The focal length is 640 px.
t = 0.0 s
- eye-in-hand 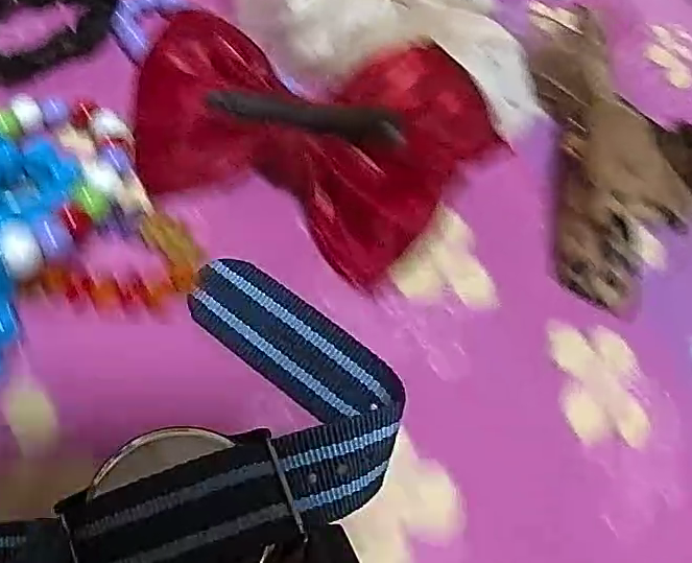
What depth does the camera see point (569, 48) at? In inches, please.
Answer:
9.5 in
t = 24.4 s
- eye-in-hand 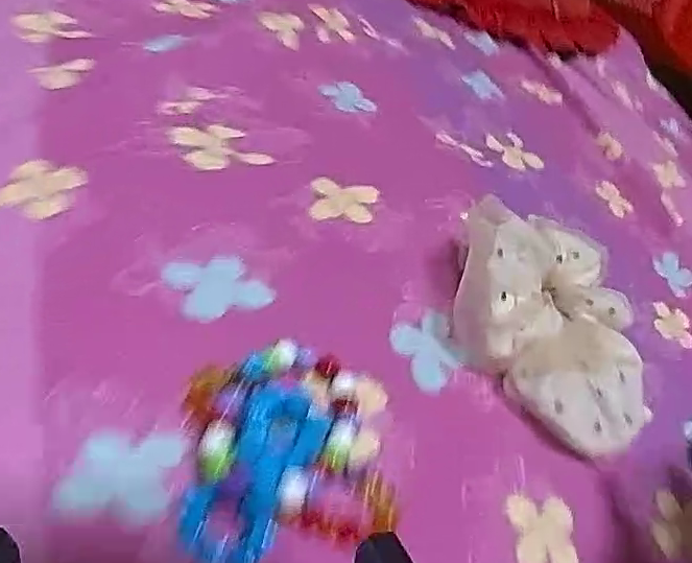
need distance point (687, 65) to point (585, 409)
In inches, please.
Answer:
39.7 in
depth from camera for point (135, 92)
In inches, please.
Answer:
13.4 in
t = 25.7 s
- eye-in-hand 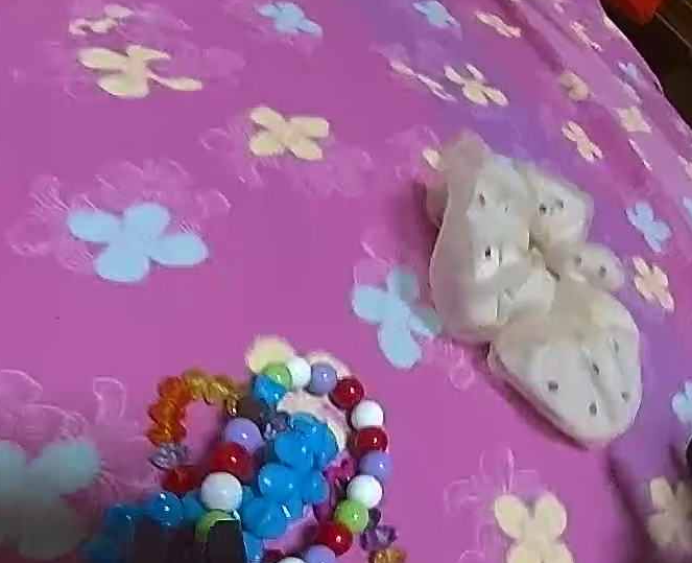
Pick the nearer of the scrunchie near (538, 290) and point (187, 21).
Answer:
The scrunchie near (538, 290)
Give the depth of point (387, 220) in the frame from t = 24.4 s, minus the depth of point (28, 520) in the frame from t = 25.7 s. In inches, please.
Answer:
7.8 in
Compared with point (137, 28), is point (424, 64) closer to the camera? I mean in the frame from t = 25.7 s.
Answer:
No
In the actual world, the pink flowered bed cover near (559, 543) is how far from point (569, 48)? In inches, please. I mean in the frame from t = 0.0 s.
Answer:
7.4 in
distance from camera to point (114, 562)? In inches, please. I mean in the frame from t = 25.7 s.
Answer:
5.2 in
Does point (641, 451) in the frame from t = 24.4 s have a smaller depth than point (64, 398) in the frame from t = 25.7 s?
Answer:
No
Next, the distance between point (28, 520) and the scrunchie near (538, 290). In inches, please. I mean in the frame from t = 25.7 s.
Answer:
7.3 in
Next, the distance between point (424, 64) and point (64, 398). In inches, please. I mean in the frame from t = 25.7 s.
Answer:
12.0 in
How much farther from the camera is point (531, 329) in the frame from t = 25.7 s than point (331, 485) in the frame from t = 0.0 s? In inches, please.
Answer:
4.3 in
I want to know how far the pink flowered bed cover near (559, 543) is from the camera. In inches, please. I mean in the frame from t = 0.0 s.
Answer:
5.9 in
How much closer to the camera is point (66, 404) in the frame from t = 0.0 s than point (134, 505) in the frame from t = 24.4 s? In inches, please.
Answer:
2.0 in
